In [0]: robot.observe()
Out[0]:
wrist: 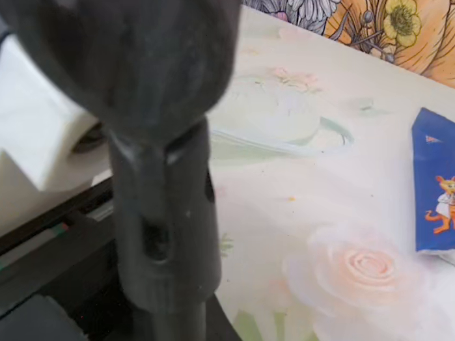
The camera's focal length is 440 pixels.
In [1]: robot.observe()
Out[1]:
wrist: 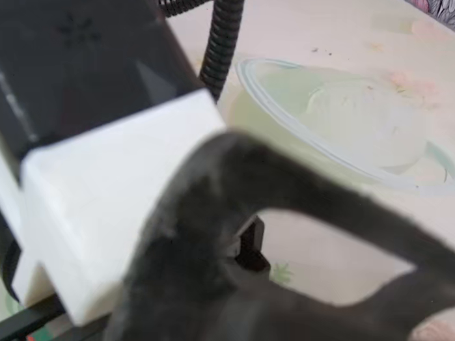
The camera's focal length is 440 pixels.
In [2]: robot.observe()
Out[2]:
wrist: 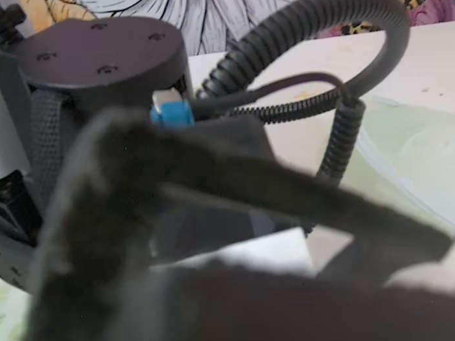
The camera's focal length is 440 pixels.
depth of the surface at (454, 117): 442 mm.
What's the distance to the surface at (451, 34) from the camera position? 597 mm.
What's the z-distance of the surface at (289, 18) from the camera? 131 mm.
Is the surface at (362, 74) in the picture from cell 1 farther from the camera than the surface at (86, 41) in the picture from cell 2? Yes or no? Yes.
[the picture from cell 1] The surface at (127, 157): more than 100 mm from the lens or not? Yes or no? No.
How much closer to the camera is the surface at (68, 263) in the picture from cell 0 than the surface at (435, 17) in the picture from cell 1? 498 mm.
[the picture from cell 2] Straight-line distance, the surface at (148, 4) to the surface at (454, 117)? 423 mm.
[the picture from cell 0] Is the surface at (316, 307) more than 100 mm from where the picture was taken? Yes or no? Yes.
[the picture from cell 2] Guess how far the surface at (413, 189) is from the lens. 366 mm.
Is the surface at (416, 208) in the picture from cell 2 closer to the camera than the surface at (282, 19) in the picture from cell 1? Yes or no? Yes.
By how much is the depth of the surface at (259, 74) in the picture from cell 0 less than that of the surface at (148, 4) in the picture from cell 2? 124 mm.
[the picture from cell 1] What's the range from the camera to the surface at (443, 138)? 402 mm.
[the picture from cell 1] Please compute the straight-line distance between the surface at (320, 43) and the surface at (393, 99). 133 mm.
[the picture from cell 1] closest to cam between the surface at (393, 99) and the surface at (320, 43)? The surface at (393, 99).
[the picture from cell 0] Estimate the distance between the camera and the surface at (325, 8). 673 mm.
